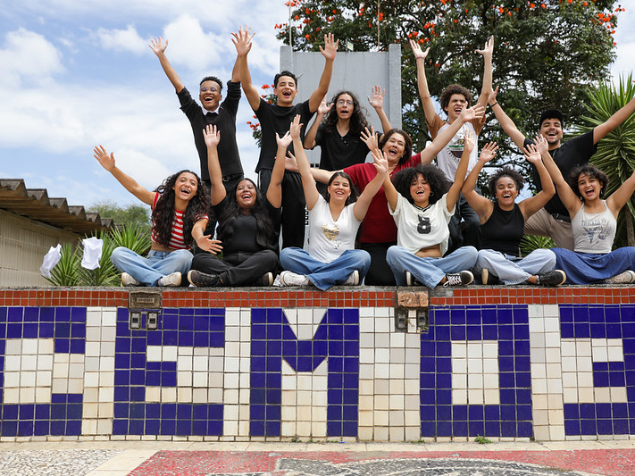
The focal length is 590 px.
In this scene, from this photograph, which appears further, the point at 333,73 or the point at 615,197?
the point at 333,73

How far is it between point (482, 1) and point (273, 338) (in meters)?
12.2

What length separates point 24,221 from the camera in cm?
1383

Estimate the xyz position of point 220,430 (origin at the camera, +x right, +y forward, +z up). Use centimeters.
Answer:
(-78, 472, -153)

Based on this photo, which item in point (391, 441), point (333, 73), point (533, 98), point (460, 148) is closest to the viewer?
point (391, 441)

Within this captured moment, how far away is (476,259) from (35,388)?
3.76 metres

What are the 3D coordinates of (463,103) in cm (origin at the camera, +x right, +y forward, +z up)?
(147, 592, 136)

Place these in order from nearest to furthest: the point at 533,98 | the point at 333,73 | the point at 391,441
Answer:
the point at 391,441 → the point at 333,73 → the point at 533,98

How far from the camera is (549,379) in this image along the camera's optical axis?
15.5ft

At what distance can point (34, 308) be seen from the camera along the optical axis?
493cm

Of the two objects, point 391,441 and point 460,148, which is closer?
point 391,441

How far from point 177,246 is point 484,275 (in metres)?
2.69

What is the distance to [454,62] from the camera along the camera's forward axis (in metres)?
13.6

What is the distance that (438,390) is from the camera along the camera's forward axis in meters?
4.70

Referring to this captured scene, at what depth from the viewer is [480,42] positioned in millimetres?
13975

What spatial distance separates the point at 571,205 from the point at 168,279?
361 cm

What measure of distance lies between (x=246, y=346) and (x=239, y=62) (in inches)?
111

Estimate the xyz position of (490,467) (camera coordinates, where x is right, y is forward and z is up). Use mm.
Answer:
(1110, 3760, -1470)

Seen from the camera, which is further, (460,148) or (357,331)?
(460,148)

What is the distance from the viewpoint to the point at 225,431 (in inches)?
186

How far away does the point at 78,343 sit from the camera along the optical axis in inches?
192

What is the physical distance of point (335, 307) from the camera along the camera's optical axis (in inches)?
189

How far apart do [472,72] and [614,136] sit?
19.1ft
